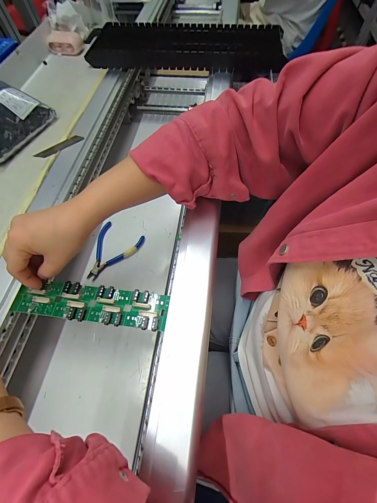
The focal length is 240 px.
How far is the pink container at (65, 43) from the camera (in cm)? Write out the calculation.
Edge pixels: (46, 41), (84, 44)
True span ≈ 8.3 cm
Apparent span = √((84 − 46)² + (44 − 41)²) = 38 px
Distance = focal length × true span / apparent span = 240 × 8.3 / 38 = 52.4 cm
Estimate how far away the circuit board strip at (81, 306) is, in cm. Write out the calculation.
Edge pixels: (16, 294), (167, 314)
True span ≈ 17.9 cm
Apparent span = √((167 − 16)² + (314 − 294)²) = 152 px
Distance = focal length × true span / apparent span = 240 × 17.9 / 152 = 28.3 cm
